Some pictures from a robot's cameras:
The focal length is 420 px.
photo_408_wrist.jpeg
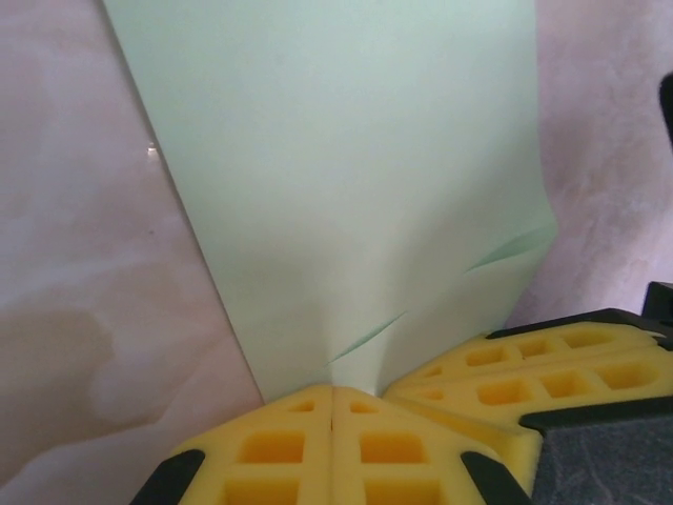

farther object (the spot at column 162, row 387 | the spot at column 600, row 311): The spot at column 600, row 311.
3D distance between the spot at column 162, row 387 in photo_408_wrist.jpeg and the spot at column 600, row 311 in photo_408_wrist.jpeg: 0.105 metres.
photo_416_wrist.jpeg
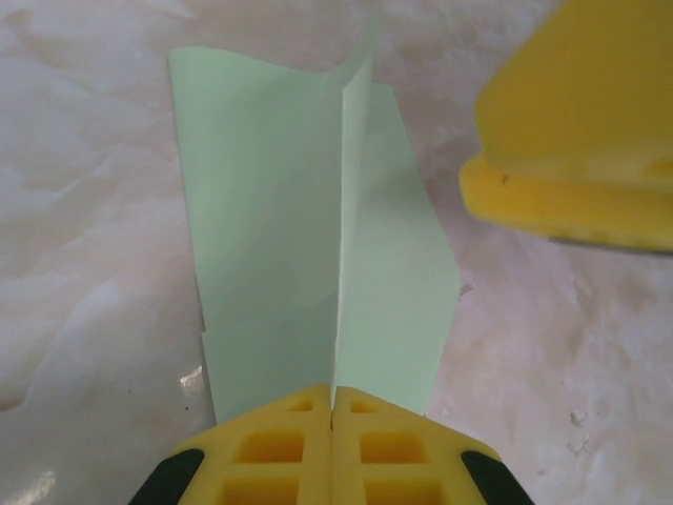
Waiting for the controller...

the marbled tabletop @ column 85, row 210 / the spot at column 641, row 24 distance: 0.123 metres.
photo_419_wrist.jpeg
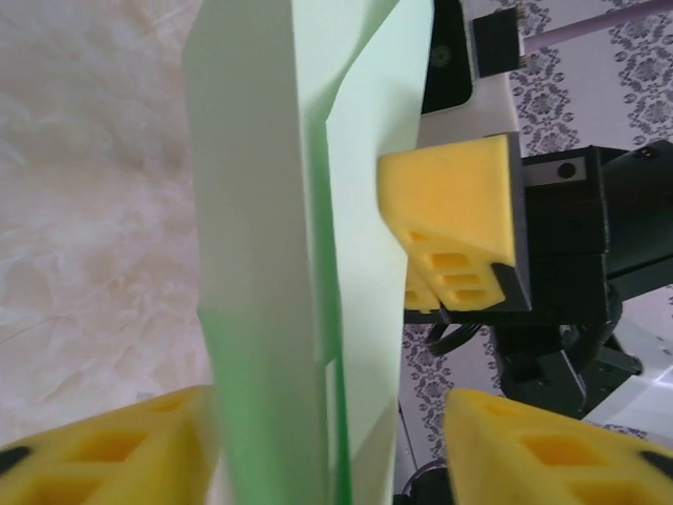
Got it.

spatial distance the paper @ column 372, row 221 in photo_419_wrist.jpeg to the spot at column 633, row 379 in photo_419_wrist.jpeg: 0.241 metres.
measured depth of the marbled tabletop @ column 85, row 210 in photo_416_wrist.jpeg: 0.112 metres.
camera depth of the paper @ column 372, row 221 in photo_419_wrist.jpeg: 0.085 metres.
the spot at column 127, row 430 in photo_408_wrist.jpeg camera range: 0.071 metres.
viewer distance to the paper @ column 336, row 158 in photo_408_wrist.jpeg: 0.080 metres.
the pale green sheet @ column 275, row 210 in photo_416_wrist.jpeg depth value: 0.138 metres.
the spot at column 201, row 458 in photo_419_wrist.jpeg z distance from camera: 0.083 metres.
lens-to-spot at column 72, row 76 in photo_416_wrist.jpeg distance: 0.123 metres.
